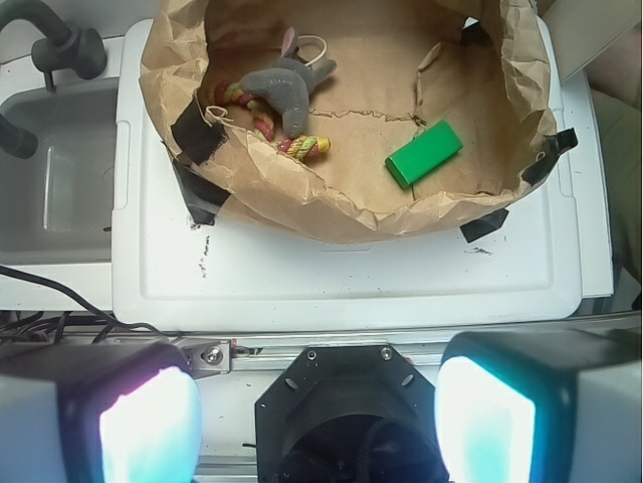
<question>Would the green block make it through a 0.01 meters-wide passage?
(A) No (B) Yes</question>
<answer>(A)</answer>
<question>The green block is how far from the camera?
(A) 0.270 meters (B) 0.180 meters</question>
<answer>(A)</answer>
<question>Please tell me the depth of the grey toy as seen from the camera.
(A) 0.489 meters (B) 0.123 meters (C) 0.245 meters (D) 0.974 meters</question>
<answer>(C)</answer>
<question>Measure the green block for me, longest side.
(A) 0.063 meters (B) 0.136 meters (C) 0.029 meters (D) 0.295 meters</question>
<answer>(A)</answer>
